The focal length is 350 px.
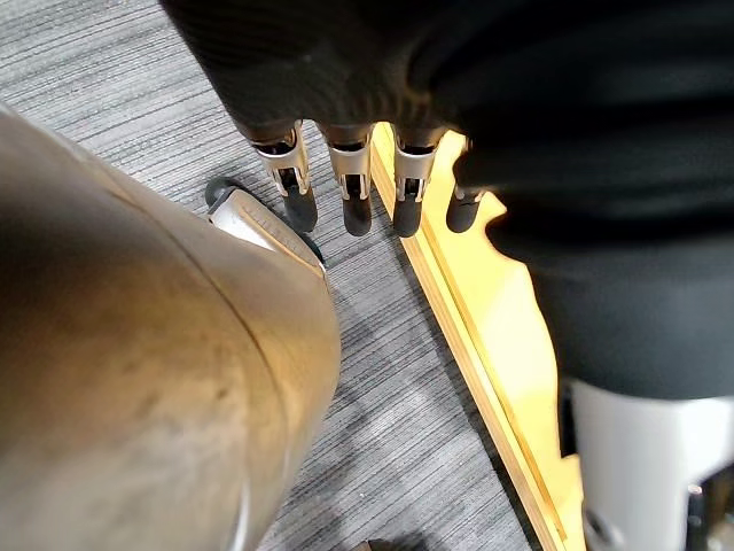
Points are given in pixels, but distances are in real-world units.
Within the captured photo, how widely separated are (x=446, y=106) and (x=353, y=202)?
105 millimetres

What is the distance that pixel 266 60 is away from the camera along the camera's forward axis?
7.0 centimetres

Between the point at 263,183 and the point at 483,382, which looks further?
the point at 263,183

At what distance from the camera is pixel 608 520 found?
70mm

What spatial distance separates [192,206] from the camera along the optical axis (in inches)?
19.67

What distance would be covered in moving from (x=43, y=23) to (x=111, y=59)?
3.69 inches

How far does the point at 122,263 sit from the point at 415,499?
67.1 cm

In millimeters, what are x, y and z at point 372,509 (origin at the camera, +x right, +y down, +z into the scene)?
(-11, 377, 592)

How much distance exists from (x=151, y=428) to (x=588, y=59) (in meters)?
0.090

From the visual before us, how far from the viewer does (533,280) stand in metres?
0.068

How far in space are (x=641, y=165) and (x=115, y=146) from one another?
605 mm

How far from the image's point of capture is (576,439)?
0.240 feet

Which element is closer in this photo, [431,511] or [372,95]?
[372,95]

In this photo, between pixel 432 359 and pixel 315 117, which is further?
pixel 432 359

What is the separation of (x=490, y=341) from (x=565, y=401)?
0.345 meters

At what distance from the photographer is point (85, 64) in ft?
1.505

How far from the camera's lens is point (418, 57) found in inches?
2.41

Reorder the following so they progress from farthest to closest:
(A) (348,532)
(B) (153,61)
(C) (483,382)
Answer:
(A) (348,532)
(B) (153,61)
(C) (483,382)

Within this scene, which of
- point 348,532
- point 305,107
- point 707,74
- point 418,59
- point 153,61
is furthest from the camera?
point 348,532

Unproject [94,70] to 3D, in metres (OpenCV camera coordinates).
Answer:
(-0.381, -0.290, 0.462)

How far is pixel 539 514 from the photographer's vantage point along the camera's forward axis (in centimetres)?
44.8

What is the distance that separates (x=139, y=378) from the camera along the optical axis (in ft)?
0.214

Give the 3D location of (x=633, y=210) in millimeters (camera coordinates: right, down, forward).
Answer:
(37, -11, 50)
